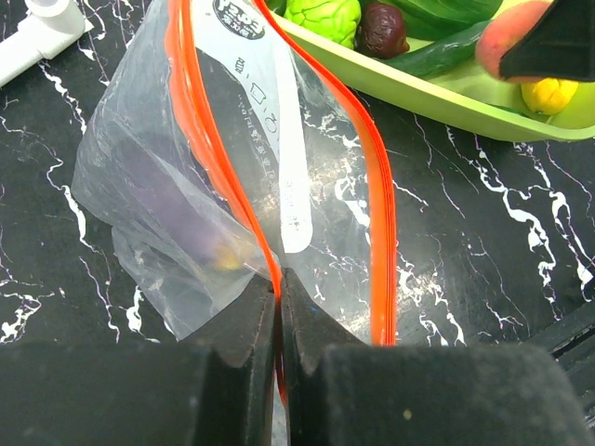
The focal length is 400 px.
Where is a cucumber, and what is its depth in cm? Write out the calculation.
Pixel: (437, 58)
Edges: (436, 42), (446, 70)
Size in the image = sqrt((446 - 436)^2 + (70 - 42)^2) = 30 px
Actual size ≈ 2.7 cm
Distance = focal length * actual size / size in the image = 400 * 2.7 / 30 = 36.0 cm
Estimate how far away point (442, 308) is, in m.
0.371
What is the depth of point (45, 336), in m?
0.326
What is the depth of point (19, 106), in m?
0.347
